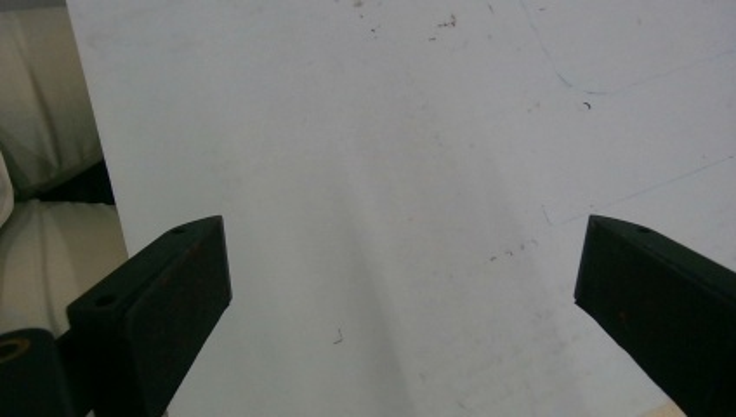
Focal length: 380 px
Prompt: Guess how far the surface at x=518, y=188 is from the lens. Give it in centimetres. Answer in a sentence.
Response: The surface at x=518, y=188 sits 24.5 centimetres from the camera.

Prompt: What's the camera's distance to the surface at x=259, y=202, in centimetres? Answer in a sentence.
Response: The surface at x=259, y=202 lies at roughly 22.8 centimetres from the camera.

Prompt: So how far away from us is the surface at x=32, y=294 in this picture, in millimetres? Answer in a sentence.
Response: From the viewpoint of this photo, the surface at x=32, y=294 is 296 millimetres away.

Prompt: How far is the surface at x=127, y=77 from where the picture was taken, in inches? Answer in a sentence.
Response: The range from the camera to the surface at x=127, y=77 is 9.4 inches.

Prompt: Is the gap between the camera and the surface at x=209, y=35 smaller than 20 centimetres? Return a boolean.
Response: false

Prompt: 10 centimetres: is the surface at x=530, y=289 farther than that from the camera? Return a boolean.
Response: true

